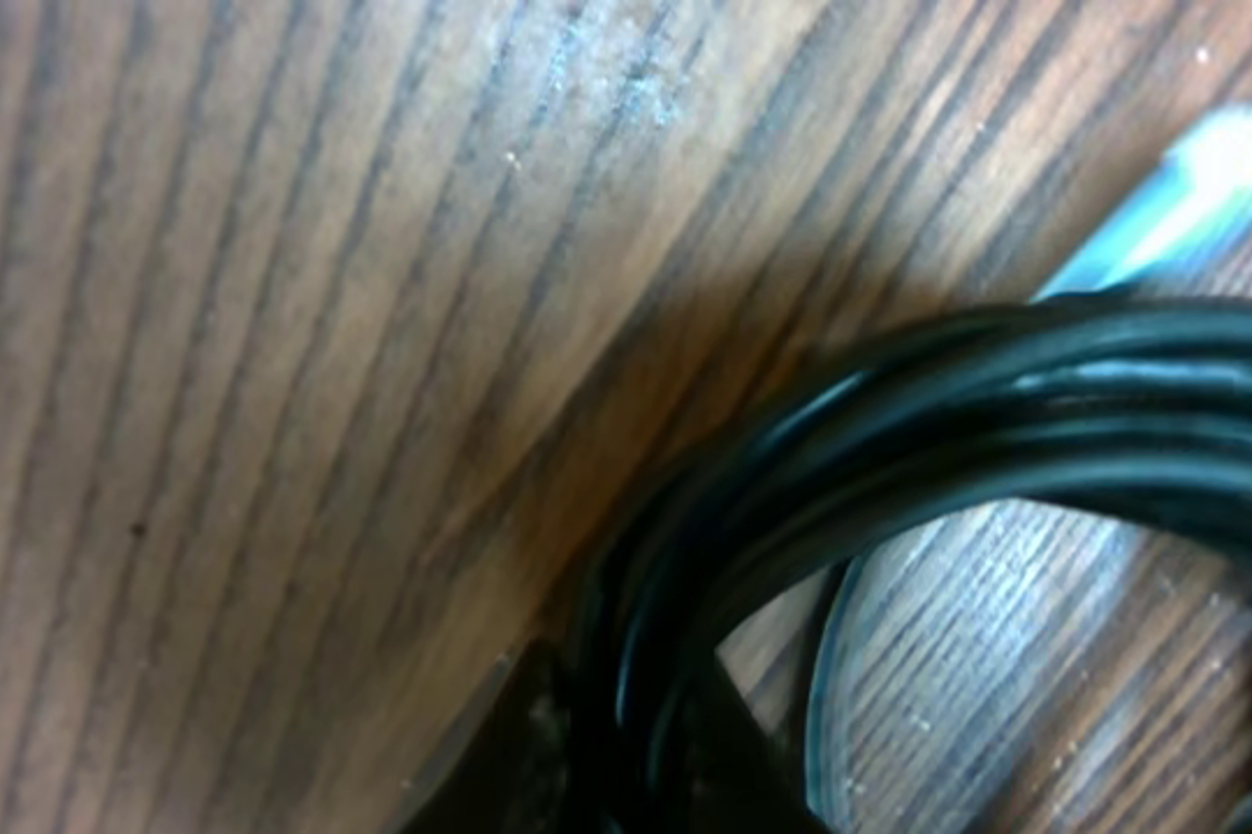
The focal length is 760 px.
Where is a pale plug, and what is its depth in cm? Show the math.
Pixel: (1241, 151)
Edges: (1150, 176), (1224, 250)
Size in pixels = sqrt((1224 - 1150)**2 + (250 - 176)**2) = 105 px
True size ~ 1.2 cm
Distance = focal length * true size / size in pixels = 760 * 1.2 / 105 = 8.7 cm
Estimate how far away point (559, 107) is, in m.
0.084
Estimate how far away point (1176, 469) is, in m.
0.085
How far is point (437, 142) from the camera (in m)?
0.085
